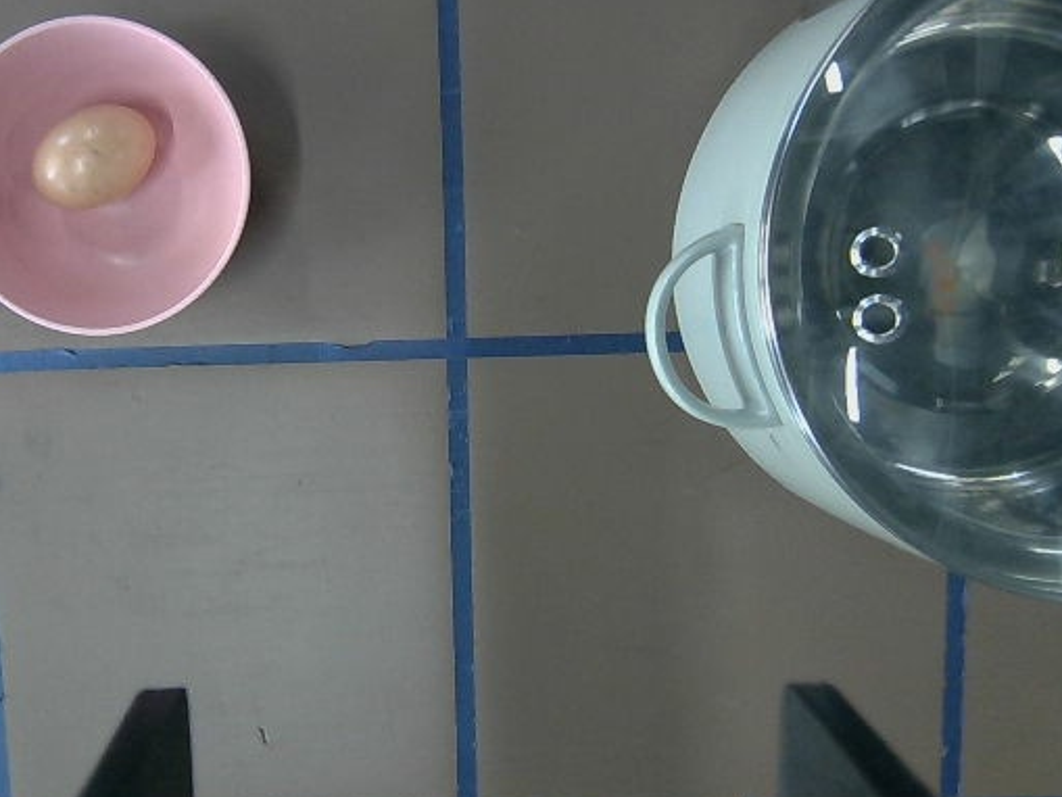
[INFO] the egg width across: 5.8cm.
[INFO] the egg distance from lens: 43.8cm.
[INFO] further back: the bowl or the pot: The bowl.
